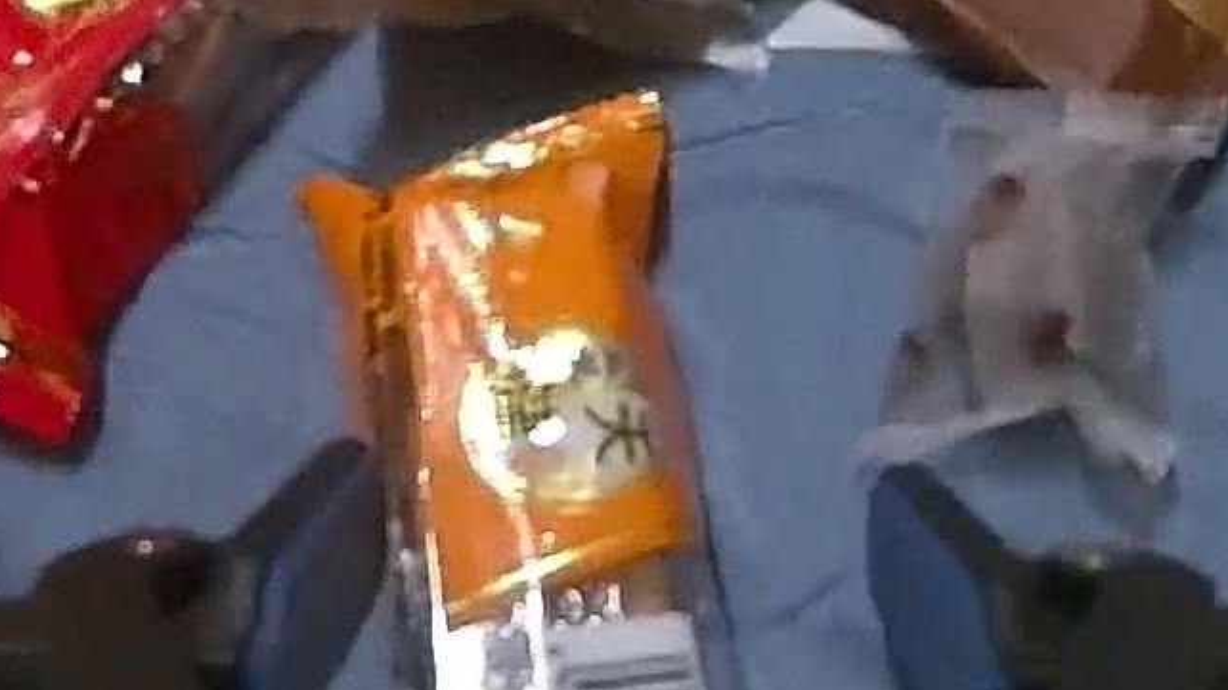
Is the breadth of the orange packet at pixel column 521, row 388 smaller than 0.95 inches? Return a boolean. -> false
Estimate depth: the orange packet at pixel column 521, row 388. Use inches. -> 6.8 inches
